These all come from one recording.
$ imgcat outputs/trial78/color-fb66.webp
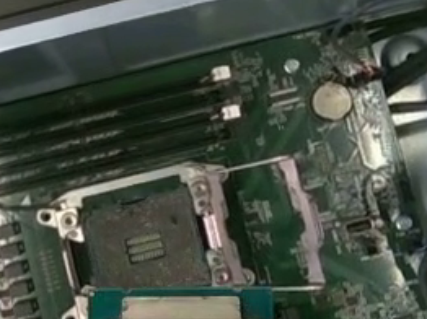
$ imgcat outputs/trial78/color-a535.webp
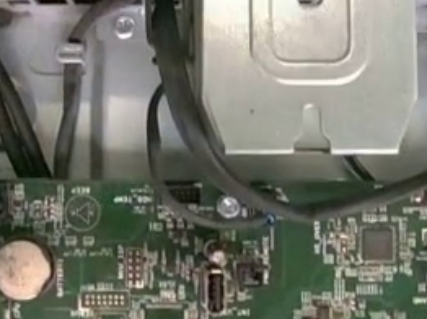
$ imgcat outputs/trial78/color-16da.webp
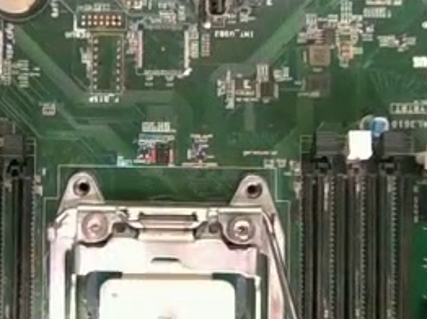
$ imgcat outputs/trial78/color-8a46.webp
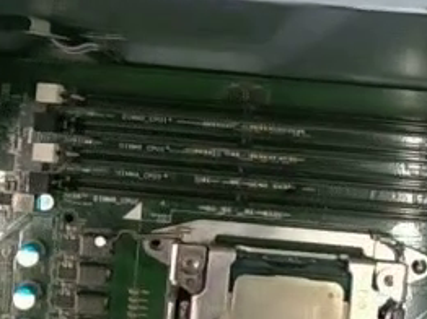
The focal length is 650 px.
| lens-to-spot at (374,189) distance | 23.9 centimetres. |
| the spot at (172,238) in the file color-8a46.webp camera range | 23.2 centimetres. |
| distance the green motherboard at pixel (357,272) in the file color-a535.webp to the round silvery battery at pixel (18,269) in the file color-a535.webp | 11.6 centimetres. |
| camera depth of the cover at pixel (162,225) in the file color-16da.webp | 20.6 centimetres. |
